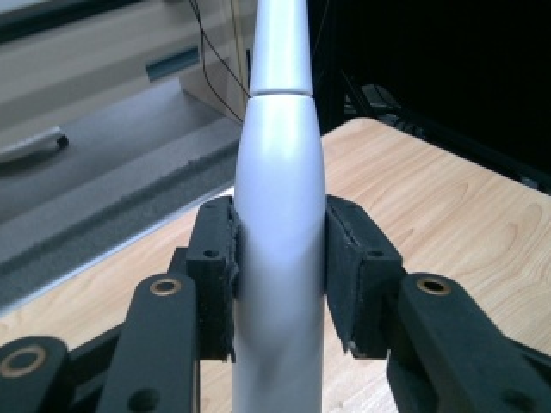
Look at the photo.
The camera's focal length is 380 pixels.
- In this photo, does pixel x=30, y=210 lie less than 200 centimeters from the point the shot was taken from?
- Yep.
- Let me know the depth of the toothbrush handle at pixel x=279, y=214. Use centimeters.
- About 8.9 centimeters.
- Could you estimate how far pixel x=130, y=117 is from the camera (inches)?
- About 72.6 inches.
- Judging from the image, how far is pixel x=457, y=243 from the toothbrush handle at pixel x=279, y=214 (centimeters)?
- About 32.8 centimeters.
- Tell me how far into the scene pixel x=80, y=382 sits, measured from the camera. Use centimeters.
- About 6.2 centimeters.
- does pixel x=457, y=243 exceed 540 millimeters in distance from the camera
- Nope.
